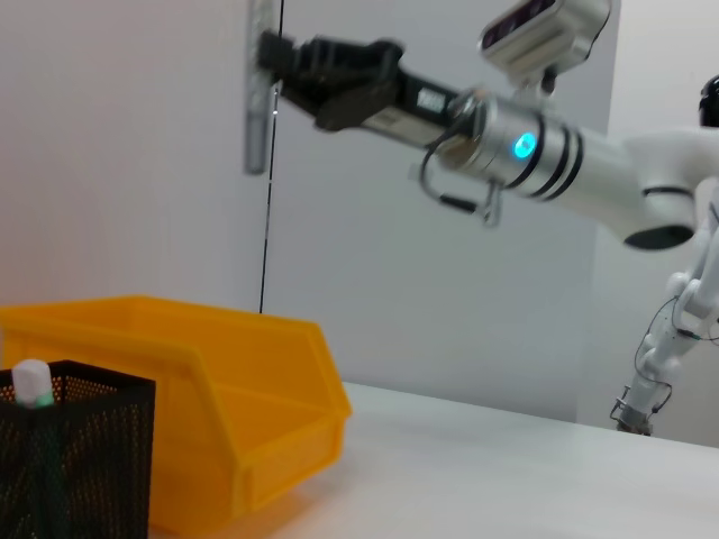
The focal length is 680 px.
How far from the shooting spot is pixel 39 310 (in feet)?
1.62

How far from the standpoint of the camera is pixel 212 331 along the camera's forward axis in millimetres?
538

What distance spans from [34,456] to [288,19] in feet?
2.24

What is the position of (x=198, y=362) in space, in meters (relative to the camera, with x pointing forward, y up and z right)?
(0.385, -0.051, -0.086)

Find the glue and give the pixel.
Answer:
(261, 91)

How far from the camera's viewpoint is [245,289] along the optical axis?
33.58 inches

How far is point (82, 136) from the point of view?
0.59 meters

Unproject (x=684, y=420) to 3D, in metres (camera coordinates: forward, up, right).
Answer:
(2.203, -0.475, 1.060)

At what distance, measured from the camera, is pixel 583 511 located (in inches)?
19.76

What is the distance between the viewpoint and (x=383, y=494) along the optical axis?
0.50m

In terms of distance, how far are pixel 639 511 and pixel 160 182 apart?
51.6 cm

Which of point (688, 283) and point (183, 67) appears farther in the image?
point (688, 283)

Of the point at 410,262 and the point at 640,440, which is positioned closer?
the point at 640,440

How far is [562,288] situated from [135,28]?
51.4cm

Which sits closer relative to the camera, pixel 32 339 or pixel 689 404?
pixel 32 339

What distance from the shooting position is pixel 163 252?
703 millimetres

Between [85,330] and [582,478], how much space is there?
40.4cm

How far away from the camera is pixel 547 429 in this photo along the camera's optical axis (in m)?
0.69
